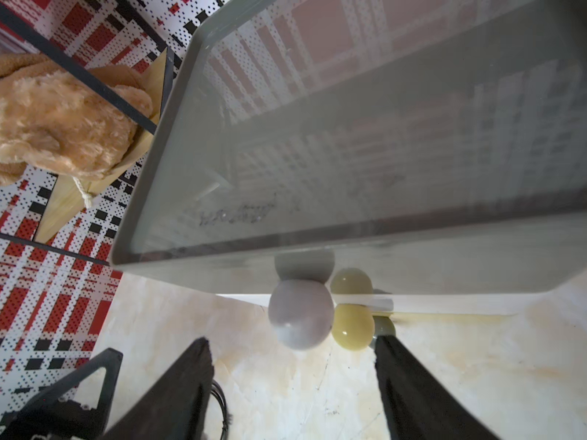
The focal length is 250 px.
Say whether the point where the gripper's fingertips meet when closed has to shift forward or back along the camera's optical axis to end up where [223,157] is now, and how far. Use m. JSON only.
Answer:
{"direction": "forward", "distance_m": 0.024}

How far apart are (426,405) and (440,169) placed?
0.197ft

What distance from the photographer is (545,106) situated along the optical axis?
0.204ft

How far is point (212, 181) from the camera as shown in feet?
0.38

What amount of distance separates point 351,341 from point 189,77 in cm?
20.9

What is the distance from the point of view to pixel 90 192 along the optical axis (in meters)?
0.33

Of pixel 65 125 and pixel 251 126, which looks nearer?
pixel 251 126

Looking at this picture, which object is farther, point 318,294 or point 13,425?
point 13,425

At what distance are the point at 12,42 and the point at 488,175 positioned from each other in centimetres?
70.7

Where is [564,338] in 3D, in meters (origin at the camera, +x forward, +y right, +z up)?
(0.187, 0.203, -0.083)

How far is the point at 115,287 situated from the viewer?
58.8cm

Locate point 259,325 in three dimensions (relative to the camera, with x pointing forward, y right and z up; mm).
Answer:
(324, -44, -128)

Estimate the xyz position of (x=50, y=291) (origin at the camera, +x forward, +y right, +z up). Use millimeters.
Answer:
(491, -488, -133)

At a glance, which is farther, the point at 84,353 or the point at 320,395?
the point at 84,353

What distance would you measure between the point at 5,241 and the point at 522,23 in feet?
2.32

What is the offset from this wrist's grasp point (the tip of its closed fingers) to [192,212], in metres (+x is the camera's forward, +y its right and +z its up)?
(0.018, -0.047, 0.053)

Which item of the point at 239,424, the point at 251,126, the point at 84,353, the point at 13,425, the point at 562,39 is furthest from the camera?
the point at 84,353

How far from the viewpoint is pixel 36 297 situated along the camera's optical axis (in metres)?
0.47

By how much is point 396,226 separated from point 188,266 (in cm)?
8.3

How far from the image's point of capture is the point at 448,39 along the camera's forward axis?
8.6 cm

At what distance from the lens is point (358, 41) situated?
11.0 cm

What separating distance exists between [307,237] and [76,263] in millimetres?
657

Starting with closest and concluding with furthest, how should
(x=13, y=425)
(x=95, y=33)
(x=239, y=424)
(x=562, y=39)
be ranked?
(x=562, y=39) → (x=13, y=425) → (x=239, y=424) → (x=95, y=33)

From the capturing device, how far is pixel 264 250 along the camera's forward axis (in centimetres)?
8.4

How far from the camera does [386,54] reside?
98mm

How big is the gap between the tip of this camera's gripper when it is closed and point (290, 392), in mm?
218

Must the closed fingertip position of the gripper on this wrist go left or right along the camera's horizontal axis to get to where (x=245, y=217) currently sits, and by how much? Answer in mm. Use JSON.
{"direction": "left", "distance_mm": 19}
